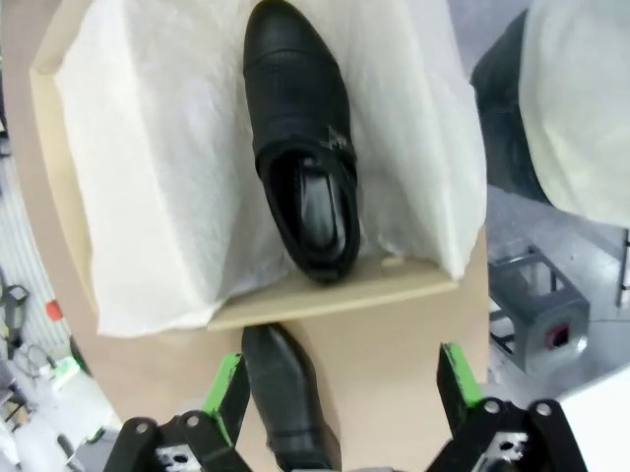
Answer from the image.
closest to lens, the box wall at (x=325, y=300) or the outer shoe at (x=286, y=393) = the box wall
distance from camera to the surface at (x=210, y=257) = 11 inches
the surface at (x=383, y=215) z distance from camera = 14 inches
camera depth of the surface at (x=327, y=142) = 11 inches
